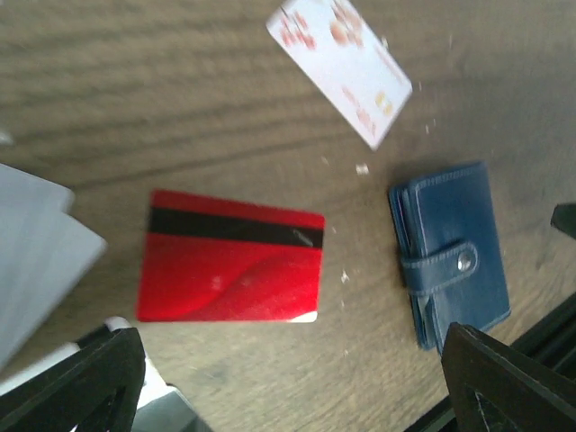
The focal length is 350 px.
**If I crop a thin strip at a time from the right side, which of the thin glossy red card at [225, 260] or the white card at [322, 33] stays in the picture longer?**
the thin glossy red card

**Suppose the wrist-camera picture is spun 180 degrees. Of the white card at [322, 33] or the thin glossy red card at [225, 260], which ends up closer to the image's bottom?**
the white card

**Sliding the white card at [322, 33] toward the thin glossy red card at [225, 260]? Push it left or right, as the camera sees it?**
left

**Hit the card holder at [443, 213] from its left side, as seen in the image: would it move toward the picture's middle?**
no

